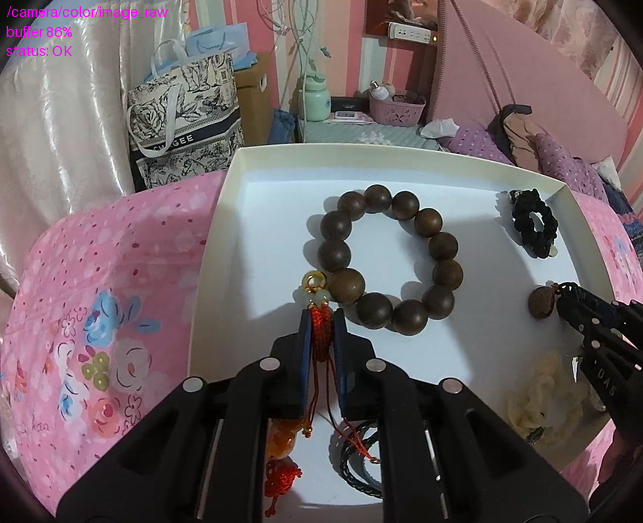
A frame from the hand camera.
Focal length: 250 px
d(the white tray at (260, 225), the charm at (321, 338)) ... 8.6 cm
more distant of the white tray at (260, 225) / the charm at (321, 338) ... The white tray
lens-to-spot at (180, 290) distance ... 13.6 cm
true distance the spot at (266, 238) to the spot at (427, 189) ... 12.7 cm
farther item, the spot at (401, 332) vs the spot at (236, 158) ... The spot at (236, 158)
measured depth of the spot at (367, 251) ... 15.2 cm
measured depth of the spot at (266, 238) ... 15.6 cm
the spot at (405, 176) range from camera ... 17.5 cm
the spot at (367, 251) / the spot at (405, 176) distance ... 7.2 cm
